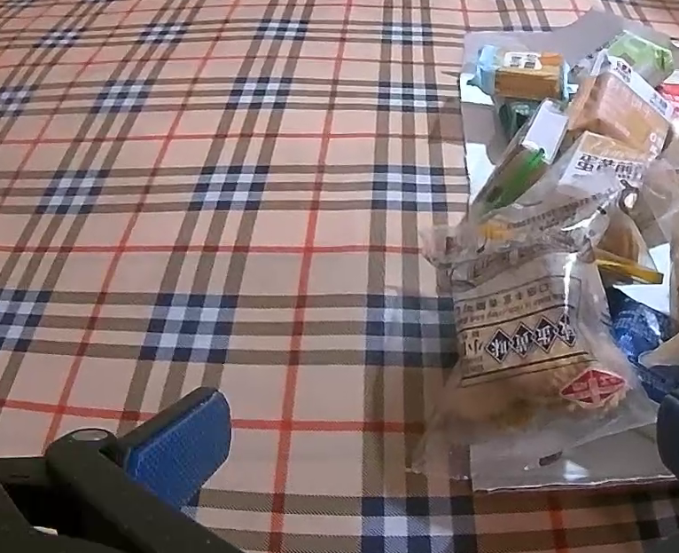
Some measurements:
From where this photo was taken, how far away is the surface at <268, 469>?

24.9 cm.

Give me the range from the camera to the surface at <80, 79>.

45.8 cm.

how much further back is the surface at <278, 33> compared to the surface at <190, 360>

20.9 cm.

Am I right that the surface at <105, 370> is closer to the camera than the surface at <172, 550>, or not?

Nope.

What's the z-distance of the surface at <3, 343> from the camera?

29.5 cm.

